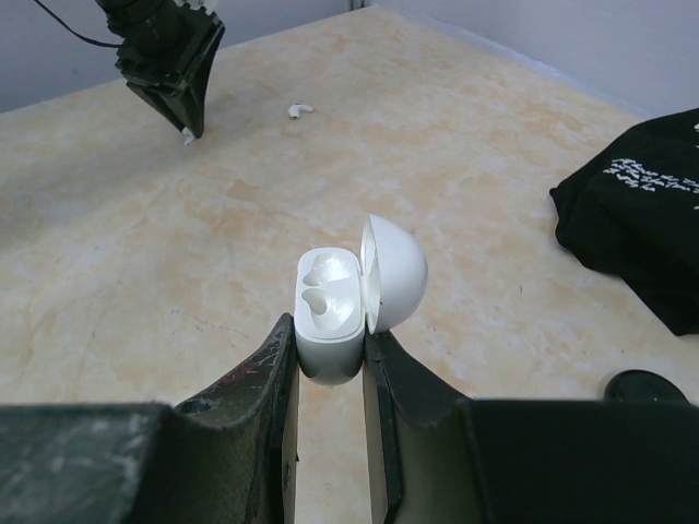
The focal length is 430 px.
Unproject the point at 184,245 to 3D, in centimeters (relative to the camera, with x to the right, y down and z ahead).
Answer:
(-14.8, -1.8, 38.2)

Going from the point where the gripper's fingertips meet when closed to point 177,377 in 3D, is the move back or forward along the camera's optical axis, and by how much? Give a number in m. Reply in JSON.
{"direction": "forward", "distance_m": 0.150}

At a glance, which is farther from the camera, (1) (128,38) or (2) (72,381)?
(1) (128,38)

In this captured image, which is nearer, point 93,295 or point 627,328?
point 627,328

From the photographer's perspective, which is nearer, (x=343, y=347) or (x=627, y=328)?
(x=343, y=347)

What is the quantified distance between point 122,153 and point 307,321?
0.451 meters

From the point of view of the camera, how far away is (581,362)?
0.305m

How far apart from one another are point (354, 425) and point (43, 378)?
0.726 feet

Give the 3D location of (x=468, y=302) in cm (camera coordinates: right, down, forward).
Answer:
(9.4, 3.0, 34.0)

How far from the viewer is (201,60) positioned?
1.408 ft

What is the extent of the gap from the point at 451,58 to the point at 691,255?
0.461 metres

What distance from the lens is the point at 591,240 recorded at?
347mm

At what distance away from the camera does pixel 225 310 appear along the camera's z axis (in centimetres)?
33.6

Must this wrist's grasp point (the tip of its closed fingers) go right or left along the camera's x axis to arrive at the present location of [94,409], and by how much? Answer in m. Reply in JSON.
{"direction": "left", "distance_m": 0.017}

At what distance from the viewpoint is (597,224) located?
34.1 centimetres

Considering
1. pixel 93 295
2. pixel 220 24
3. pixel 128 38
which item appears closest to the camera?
pixel 93 295

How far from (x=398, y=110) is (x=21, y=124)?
1.508 ft

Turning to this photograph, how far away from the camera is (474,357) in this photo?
309 mm

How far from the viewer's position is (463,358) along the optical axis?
1.011 ft

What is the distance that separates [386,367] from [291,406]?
26mm

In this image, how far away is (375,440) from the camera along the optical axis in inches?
3.82

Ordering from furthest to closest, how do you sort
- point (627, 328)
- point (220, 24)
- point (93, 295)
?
point (220, 24) → point (93, 295) → point (627, 328)

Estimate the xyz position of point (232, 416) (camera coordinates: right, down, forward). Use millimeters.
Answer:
(-18, 24, 67)

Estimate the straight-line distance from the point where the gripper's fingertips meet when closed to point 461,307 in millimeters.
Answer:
210

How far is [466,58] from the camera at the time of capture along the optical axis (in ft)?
2.078

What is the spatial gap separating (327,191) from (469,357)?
215mm

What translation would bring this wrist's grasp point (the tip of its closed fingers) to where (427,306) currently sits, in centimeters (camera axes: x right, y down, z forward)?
(6.5, 1.2, 18.9)
